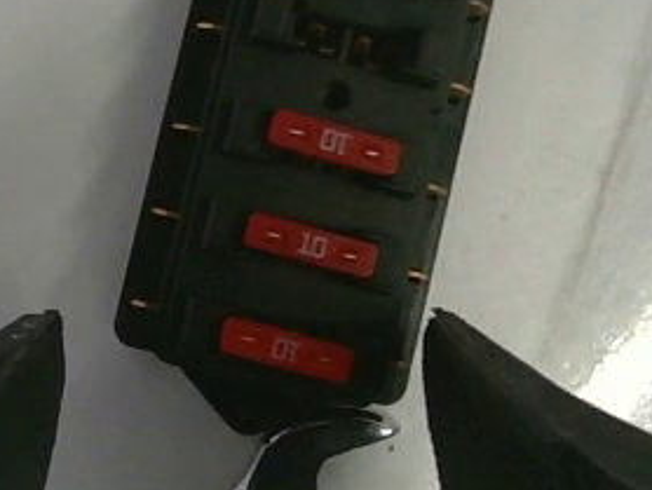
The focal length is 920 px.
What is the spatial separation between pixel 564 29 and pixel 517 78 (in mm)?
13

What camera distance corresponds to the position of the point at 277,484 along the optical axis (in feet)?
0.532

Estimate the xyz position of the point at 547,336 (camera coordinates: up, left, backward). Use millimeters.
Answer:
(-17, -41, -175)

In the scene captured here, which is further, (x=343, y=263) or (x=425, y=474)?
(x=425, y=474)

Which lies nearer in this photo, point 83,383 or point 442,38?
point 442,38

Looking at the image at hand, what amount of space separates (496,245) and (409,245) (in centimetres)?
3.5

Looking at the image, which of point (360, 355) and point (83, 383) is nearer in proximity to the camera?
point (360, 355)

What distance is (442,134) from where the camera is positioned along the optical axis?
0.145 meters

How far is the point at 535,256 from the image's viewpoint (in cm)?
17.4

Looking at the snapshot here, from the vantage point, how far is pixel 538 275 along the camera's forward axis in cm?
17.4

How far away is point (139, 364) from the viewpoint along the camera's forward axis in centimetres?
16.4

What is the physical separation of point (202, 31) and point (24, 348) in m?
0.060

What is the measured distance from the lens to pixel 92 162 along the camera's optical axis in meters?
0.163

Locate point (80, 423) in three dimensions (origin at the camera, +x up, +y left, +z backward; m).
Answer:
(-0.032, 0.044, -0.163)

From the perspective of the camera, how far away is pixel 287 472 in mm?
163

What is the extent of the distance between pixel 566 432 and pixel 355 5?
2.92 inches

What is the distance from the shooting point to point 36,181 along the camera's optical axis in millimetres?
161

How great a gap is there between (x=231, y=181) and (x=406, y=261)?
0.030 metres

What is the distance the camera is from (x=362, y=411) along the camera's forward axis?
0.544ft

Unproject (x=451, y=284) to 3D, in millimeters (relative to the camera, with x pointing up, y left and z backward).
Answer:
(-7, -23, -172)
